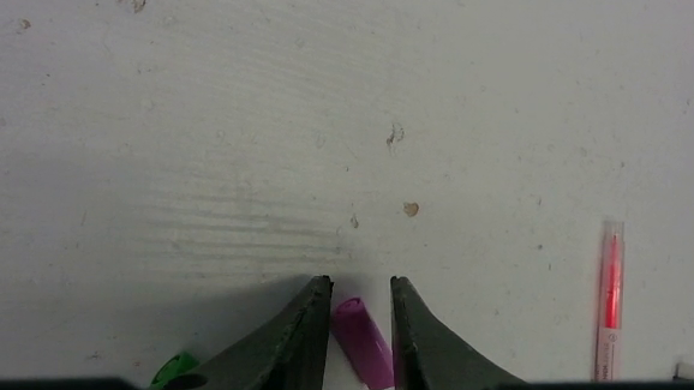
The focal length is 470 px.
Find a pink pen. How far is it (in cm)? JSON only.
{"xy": [612, 273], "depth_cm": 22.8}
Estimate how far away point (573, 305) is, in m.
0.219
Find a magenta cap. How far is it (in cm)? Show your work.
Location: (362, 341)
Opposite edges: (347, 356), (382, 336)
Span in pixels = sqrt((382 - 347)^2 + (356 - 336)^2) = 40 px
Actual span: about 1.3 cm
Distance = focal length * actual span / span in pixels = 470 * 1.3 / 40 = 15.3 cm
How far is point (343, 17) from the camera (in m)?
0.162
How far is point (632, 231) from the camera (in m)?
0.248
